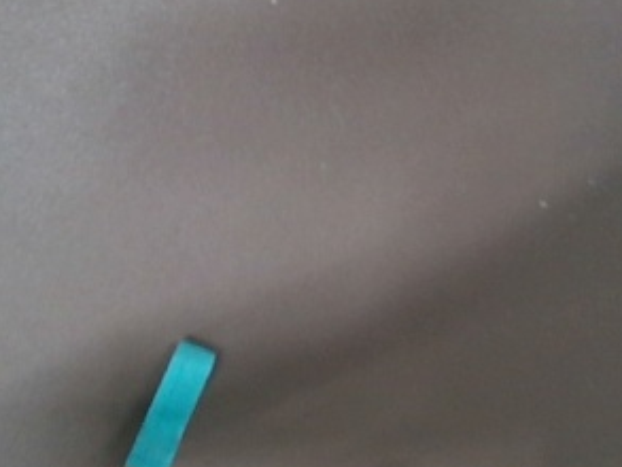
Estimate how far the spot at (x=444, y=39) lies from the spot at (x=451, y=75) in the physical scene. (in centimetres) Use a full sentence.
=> Going straight from the spot at (x=451, y=75) to the spot at (x=444, y=39) covers 0.7 cm.
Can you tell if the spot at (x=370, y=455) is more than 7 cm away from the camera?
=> yes
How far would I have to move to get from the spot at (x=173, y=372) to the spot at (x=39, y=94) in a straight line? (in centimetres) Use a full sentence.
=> A string stretched from the spot at (x=173, y=372) to the spot at (x=39, y=94) would measure 6.2 cm.
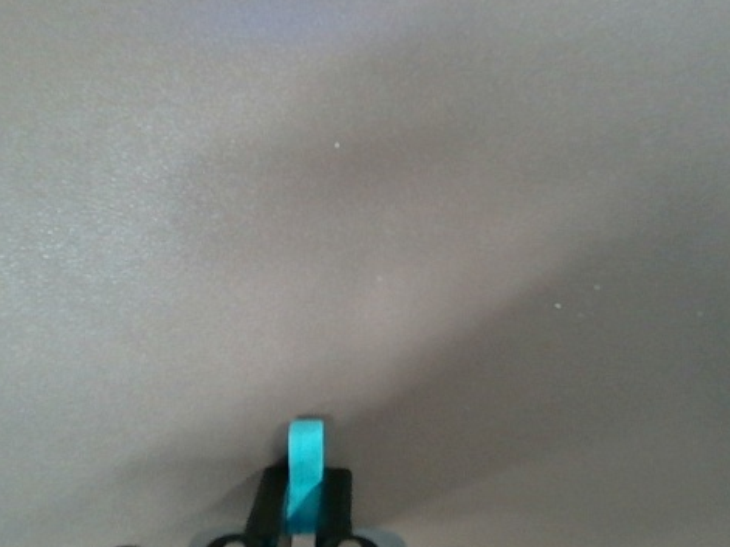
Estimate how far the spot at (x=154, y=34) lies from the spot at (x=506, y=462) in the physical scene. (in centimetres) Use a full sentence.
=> Going straight from the spot at (x=506, y=462) to the spot at (x=154, y=34) covers 13.7 cm.
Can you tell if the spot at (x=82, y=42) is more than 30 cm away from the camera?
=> no
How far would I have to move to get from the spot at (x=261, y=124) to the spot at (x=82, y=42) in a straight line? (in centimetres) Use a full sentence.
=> A string stretched from the spot at (x=261, y=124) to the spot at (x=82, y=42) would measure 4.6 cm.
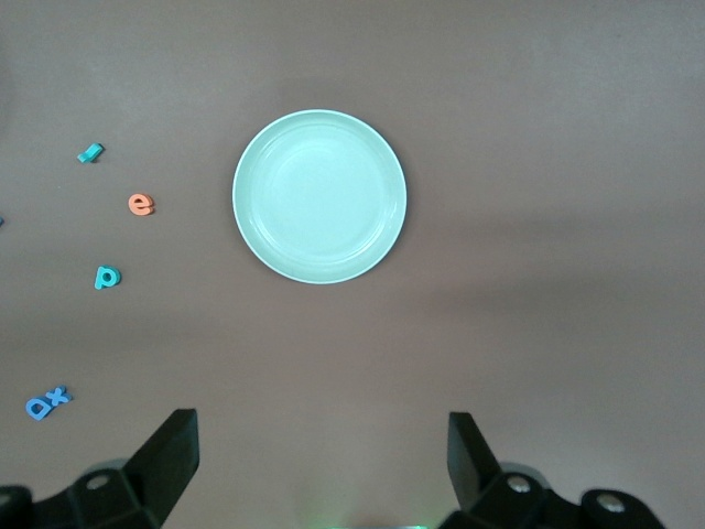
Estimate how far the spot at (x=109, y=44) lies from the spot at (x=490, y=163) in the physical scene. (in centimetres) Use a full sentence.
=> Going straight from the spot at (x=490, y=163) to the spot at (x=109, y=44) covers 44.8 cm.
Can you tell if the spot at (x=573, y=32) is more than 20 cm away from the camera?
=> yes
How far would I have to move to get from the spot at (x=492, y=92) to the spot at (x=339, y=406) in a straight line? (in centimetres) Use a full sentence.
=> A string stretched from the spot at (x=492, y=92) to the spot at (x=339, y=406) would measure 44.5 cm.
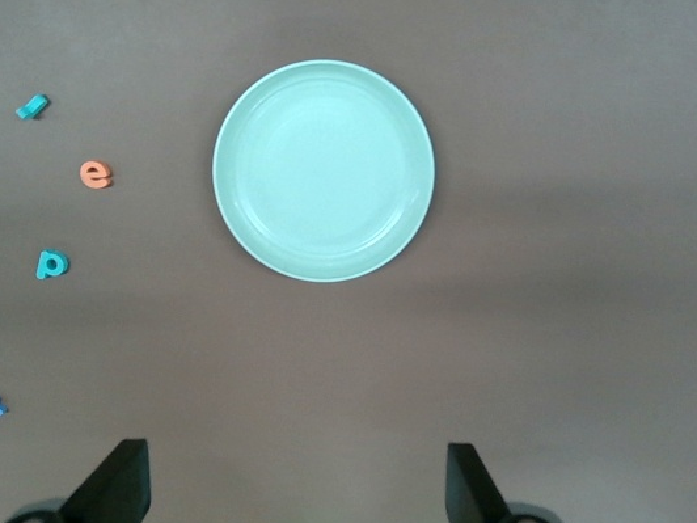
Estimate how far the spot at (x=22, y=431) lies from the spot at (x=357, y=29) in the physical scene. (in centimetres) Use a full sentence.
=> Going straight from the spot at (x=357, y=29) to the spot at (x=22, y=431) covers 56.6 cm.
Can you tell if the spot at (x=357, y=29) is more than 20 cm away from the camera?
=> yes
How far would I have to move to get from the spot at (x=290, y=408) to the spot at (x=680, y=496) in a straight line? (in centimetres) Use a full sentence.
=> A string stretched from the spot at (x=290, y=408) to the spot at (x=680, y=496) would measure 48.0 cm.
